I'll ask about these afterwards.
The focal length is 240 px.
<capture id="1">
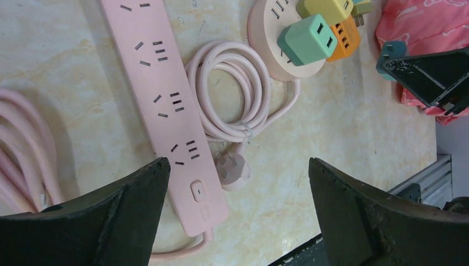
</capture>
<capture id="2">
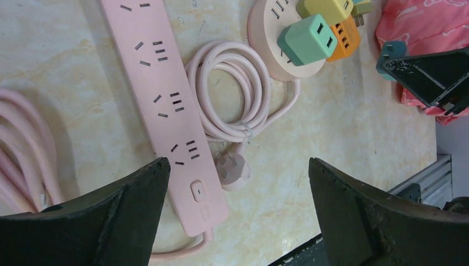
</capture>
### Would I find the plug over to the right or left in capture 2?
right

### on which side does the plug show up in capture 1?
right

